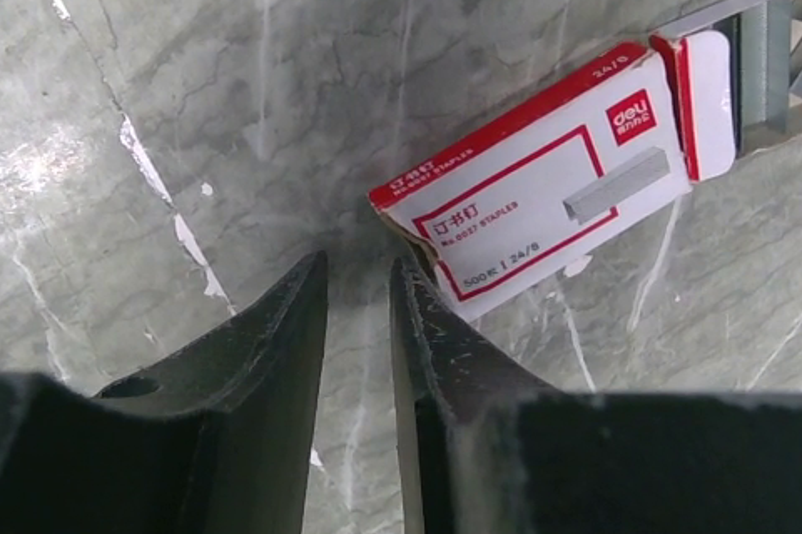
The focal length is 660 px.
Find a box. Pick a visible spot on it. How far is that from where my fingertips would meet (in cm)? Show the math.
Where the fingertips would meet: pixel (356, 267), depth ~ 14.9 cm
Box: pixel (575, 164), depth ~ 14.4 cm
Ahead = object depth - fingertip depth = 14.4 - 14.9 = -0.5 cm
Right of the fingertips ~ 4.8 cm
Down from the fingertips ~ -2.3 cm
Distance = sqrt(ahead**2 + right**2 + down**2) = sqrt((-0.5)**2 + 4.8**2 + (-2.3)**2) = 5.3 cm
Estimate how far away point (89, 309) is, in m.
0.14
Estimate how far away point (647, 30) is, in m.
0.15
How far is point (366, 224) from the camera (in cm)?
15.1
